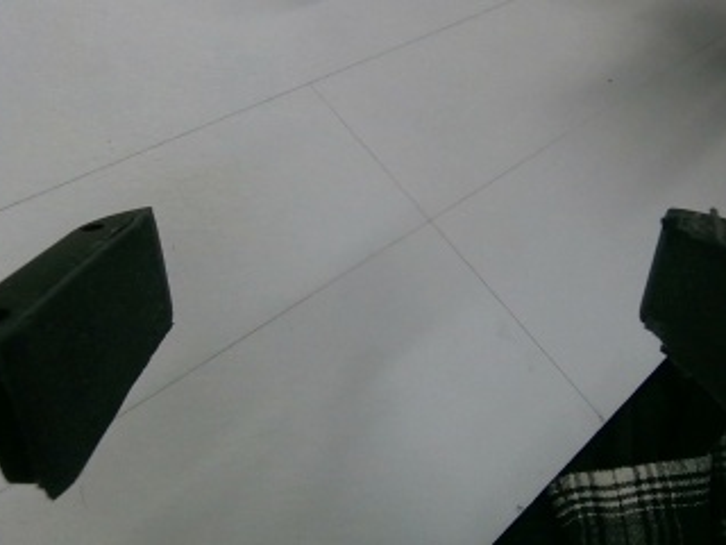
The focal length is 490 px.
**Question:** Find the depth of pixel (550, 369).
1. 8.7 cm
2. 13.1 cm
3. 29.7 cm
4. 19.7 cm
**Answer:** 4. 19.7 cm

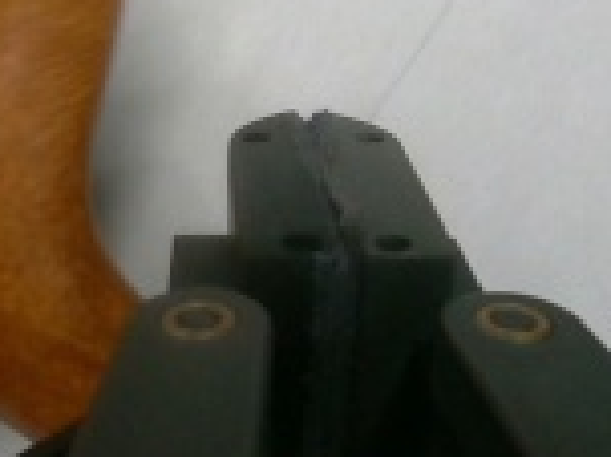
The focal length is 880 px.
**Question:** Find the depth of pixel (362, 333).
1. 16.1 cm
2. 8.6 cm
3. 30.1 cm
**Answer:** 2. 8.6 cm

